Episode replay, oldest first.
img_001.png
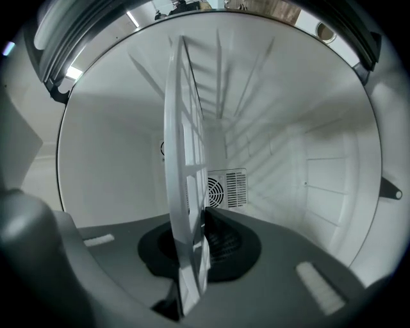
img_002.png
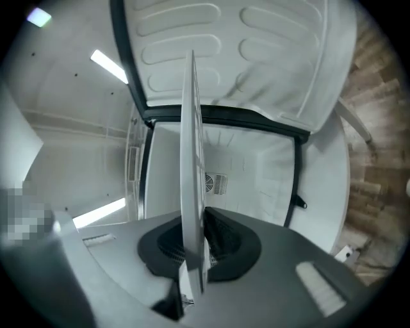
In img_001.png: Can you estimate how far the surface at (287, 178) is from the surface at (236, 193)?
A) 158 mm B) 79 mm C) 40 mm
A
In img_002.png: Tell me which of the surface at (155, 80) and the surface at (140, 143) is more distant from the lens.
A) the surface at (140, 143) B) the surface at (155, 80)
A
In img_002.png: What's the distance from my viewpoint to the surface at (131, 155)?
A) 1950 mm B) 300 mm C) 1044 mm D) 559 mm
A
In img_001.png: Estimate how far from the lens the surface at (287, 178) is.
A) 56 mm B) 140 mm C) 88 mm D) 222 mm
D
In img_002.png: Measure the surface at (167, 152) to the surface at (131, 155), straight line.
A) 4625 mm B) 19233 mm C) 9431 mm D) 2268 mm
D
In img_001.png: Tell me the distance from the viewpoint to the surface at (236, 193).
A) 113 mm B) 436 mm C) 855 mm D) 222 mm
D
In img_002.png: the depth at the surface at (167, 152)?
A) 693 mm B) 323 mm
B
